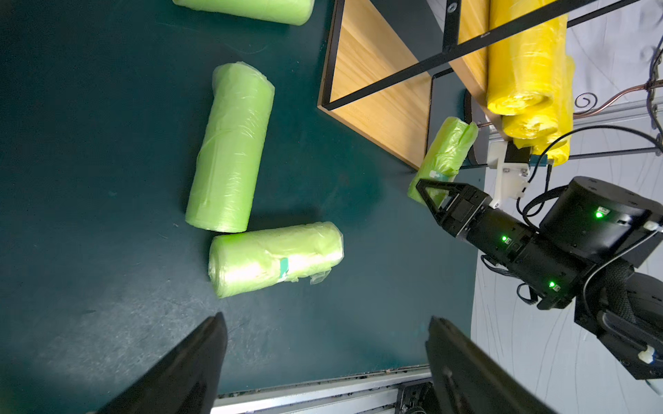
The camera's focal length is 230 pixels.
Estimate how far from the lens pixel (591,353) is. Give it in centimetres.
53.3
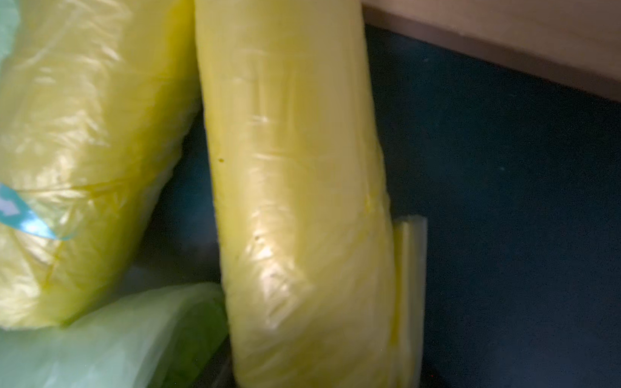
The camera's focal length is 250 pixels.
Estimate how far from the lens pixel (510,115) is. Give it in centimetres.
8.8
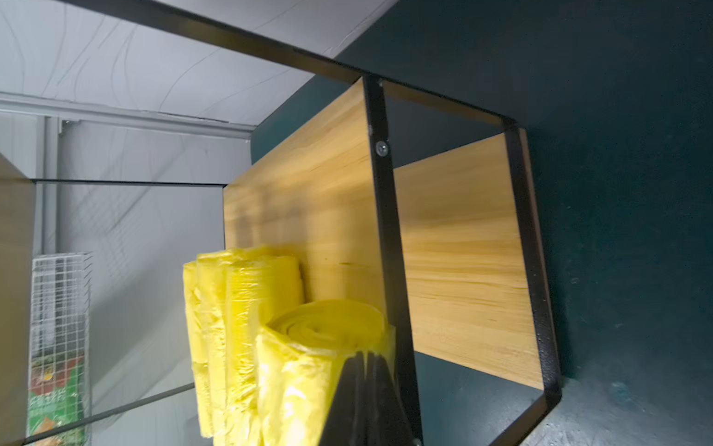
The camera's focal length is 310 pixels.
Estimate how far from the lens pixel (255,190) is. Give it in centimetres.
29.3
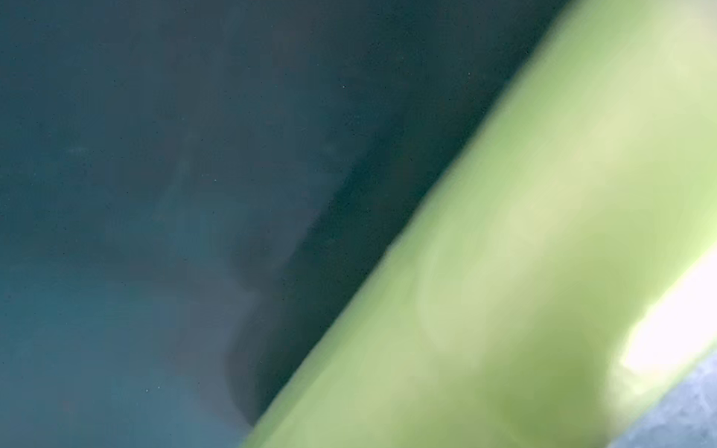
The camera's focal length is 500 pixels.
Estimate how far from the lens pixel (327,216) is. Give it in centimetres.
11.2
